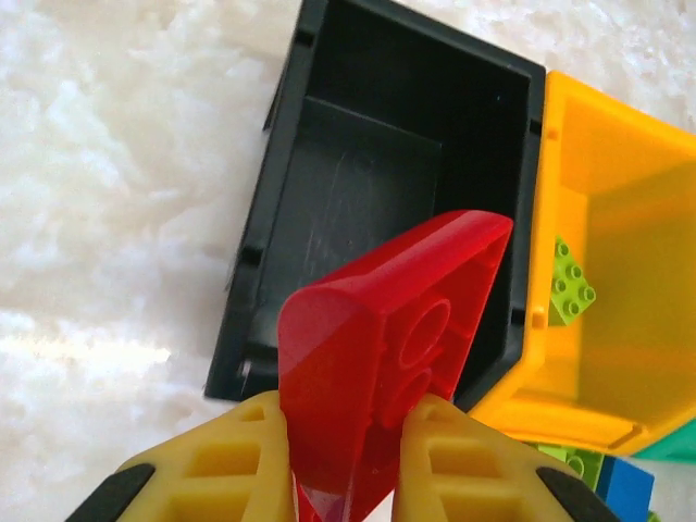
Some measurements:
**The gripper should back off from the black bin near (405, 120); which way should it move sideways?**
Left

**gripper right or left of the orange-yellow bin near (603, 383)?**
Left

**In the image, should the black bin near (405, 120) move up or down to reach the red lego near (371, 342)?**
Down

